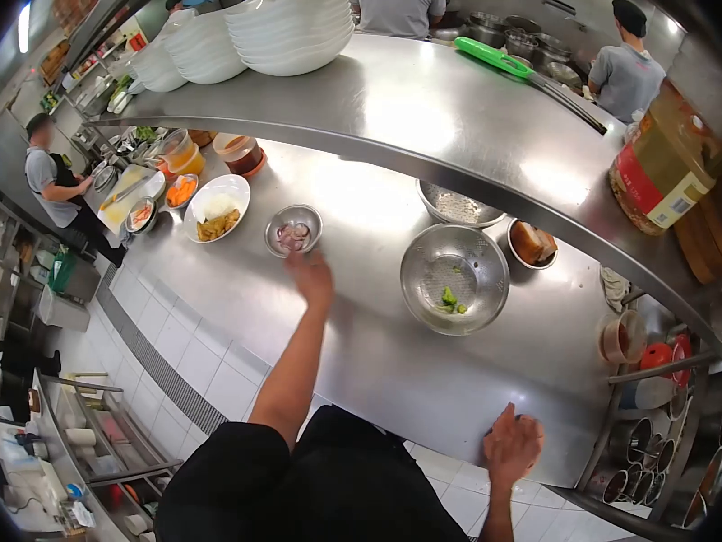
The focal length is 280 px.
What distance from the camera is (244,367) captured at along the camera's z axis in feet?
4.71

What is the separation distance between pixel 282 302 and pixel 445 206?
0.49 metres

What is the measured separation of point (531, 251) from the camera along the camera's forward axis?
0.61 metres

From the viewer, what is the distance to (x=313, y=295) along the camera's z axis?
20.37 inches

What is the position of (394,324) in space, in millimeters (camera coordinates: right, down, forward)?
(79, 126, 636)

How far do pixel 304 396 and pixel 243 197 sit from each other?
0.63 m

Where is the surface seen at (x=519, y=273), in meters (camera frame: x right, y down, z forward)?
(0.425, 0.006, 0.657)

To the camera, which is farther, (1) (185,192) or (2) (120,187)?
(2) (120,187)

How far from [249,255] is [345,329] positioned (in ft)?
1.14

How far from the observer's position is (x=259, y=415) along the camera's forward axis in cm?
35.5

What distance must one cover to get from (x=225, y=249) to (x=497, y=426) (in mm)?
872

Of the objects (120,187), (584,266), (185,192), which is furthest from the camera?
(120,187)

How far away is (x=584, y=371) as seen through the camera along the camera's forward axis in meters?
0.51

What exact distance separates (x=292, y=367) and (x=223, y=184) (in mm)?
641

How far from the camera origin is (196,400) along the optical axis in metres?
1.41

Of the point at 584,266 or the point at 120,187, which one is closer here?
the point at 584,266

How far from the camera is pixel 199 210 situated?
0.78m

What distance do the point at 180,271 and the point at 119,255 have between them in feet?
6.34

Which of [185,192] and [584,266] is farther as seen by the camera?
[185,192]

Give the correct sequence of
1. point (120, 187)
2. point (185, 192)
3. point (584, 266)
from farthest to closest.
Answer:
point (120, 187) > point (185, 192) > point (584, 266)

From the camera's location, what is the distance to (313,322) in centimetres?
49.7

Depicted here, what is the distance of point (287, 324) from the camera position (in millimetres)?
677

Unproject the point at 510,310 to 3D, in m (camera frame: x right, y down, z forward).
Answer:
(0.370, 0.098, 0.609)
